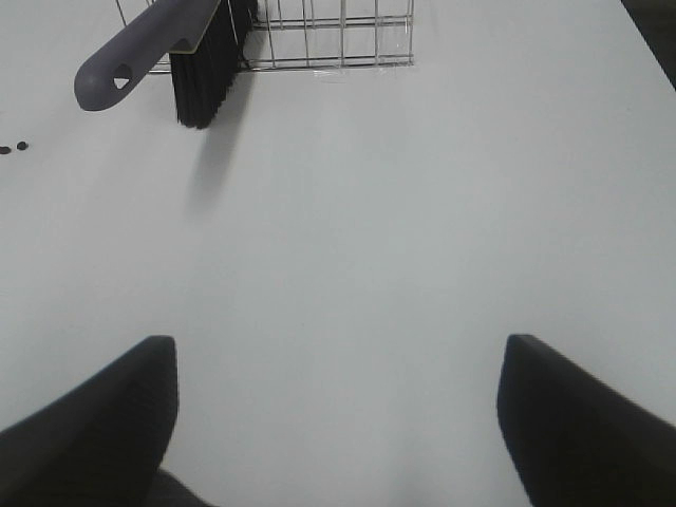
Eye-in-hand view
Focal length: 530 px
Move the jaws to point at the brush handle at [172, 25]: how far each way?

Roughly 12.2 cm to the left and 7.7 cm up.

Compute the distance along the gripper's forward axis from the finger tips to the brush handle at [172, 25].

Around 34.9 cm forward.

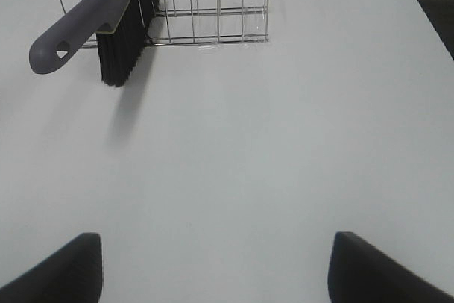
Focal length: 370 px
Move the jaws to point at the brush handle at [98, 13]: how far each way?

Roughly 12.2 cm to the left and 7.7 cm up.

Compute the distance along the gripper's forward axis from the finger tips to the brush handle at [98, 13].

Around 34.9 cm forward.

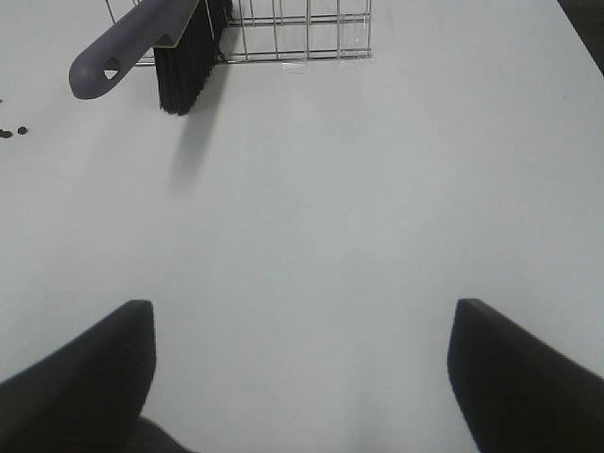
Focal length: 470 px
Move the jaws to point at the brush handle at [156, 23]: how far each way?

Roughly 12.1 cm to the left and 7.7 cm up.

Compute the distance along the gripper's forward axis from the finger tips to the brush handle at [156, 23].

Around 35.0 cm forward.

